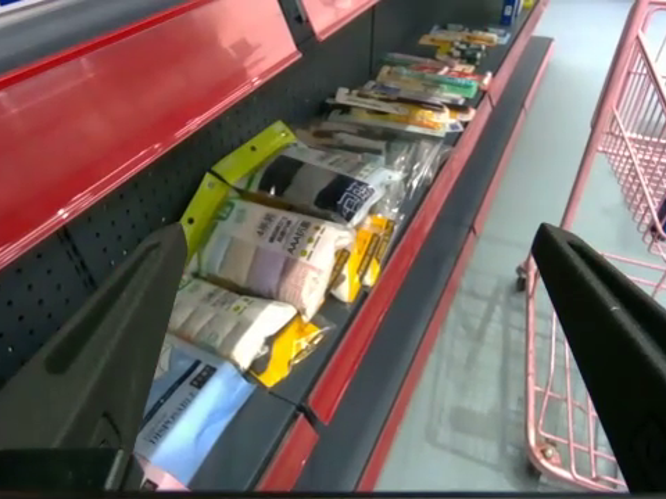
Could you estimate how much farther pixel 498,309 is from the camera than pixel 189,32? About 1066 mm
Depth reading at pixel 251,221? About 619 mm
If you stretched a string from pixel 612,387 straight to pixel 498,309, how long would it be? About 1217 mm
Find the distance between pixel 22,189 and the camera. About 128 mm
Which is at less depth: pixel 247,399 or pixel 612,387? Pixel 612,387
